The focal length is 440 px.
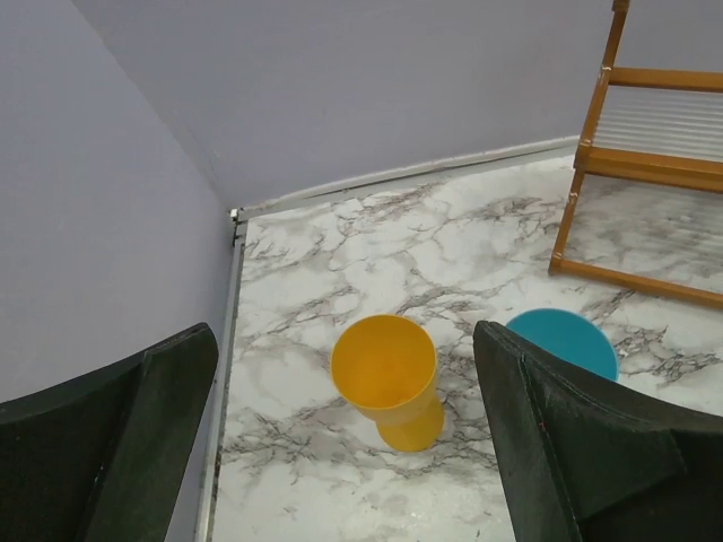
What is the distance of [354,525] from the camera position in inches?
17.34

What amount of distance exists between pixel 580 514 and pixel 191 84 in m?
0.626

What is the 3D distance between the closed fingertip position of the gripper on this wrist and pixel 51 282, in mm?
353

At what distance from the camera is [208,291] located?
0.638 meters

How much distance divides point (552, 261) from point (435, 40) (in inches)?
11.95

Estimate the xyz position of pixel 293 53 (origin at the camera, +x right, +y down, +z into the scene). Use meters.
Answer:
(-0.089, -0.276, 0.543)

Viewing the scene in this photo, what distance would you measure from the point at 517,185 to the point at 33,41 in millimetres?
577

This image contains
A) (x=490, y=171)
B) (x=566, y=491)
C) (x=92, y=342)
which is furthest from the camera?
(x=490, y=171)

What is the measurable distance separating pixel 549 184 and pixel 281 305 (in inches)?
16.05

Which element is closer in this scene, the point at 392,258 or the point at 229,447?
the point at 229,447

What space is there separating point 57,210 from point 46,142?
6.4cm

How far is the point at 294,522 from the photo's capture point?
1.489ft

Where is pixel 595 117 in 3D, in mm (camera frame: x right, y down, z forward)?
(226, -156, 431)

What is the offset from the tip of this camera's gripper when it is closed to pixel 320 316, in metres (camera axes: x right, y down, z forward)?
(-0.052, 0.034, 0.433)

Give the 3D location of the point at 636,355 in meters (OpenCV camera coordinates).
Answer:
(0.289, 0.083, 0.468)

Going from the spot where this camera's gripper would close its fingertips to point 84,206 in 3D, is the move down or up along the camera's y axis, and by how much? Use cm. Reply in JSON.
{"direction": "up", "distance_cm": 8.9}

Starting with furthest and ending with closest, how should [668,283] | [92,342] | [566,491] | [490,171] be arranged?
1. [490,171]
2. [668,283]
3. [92,342]
4. [566,491]

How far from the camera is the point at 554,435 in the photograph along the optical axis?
0.293 feet

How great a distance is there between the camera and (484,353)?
0.139 metres

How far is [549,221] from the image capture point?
582 millimetres

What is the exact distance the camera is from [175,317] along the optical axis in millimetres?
550

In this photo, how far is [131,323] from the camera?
0.471m

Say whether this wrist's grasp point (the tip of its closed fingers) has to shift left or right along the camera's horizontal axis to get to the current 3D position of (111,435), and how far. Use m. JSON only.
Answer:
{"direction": "left", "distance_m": 0.043}

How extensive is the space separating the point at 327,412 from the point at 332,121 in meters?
0.394

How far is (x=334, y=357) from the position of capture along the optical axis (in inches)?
14.21

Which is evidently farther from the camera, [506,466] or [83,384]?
[506,466]

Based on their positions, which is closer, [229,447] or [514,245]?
[229,447]
